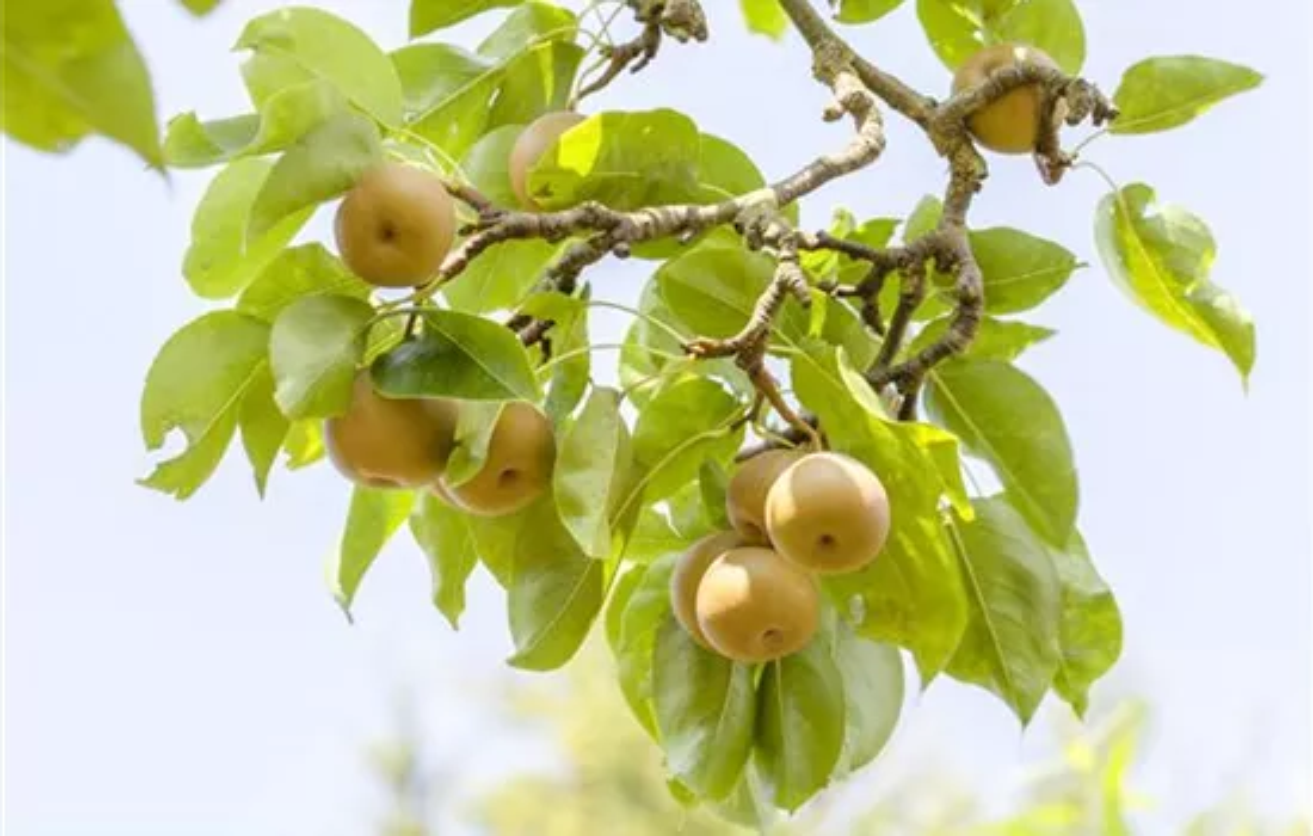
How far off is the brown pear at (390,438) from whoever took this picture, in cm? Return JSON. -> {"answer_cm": 154.1}
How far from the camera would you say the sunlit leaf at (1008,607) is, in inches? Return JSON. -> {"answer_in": 66.9}
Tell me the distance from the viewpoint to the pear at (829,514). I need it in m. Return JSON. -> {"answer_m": 1.535}
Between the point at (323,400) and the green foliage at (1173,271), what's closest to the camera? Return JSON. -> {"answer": "point at (323,400)"}
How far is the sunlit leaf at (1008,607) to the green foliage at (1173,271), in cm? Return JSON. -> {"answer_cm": 22.9}
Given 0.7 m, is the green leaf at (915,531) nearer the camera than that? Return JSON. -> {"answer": false}
